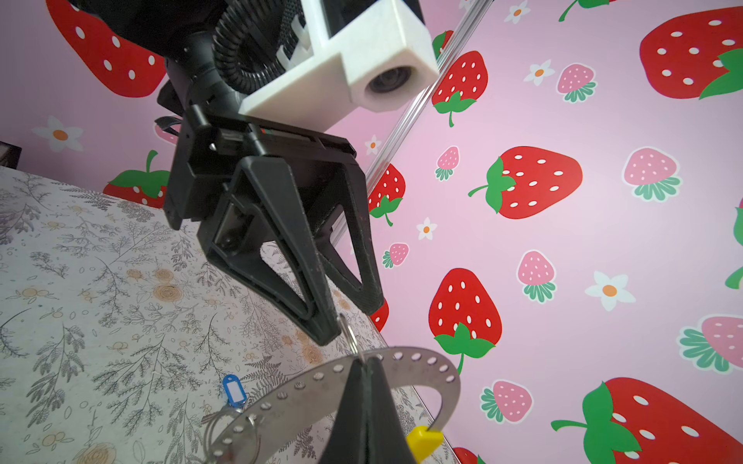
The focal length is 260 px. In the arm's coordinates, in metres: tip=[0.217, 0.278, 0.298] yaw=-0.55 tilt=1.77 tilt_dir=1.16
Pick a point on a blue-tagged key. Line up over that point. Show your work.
Blue-tagged key: at (234, 391)
Spot straight below the gripper: below the image
Error right in the image ≈ -0.022 m
Error up in the image ≈ 0.223 m
Image right, in the arm's axes = (cos(yaw), sin(yaw)) = (cos(-0.55), sin(-0.55)) = (0.853, -0.523)
Image up, in the arm's axes = (-sin(yaw), cos(yaw)) = (0.523, 0.853)
Move = error right · image right + error up · image up = -0.022 · (0.853, -0.523) + 0.223 · (0.523, 0.853) = (0.098, 0.202) m
New position = tip + move = (0.217, 0.278) + (0.098, 0.202) = (0.315, 0.480) m
Distance to move = √(0.098² + 0.202²) = 0.225 m
Lined up before moving (within 0.02 m)? 0.225 ≥ 0.02, so no
